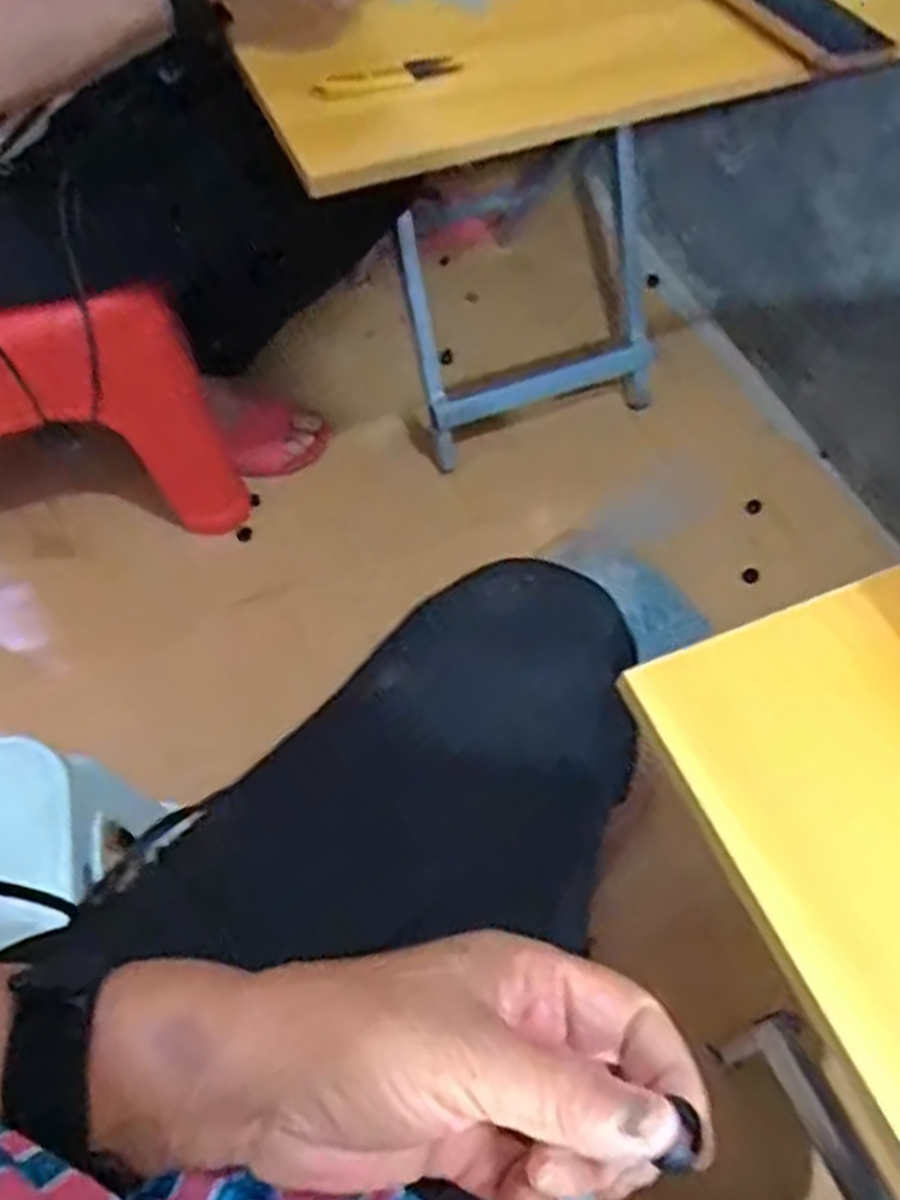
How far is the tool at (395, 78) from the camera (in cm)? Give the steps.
Edge pixels: (311, 92), (461, 63)
True span across the line of sight ≈ 10.9 cm
Apparent span = √((461 − 311)² + (92 − 63)²) = 153 px
Focal length ≈ 940 px
Distance = focal length × true span / apparent span = 940 × 10.9 / 153 = 67.0 cm
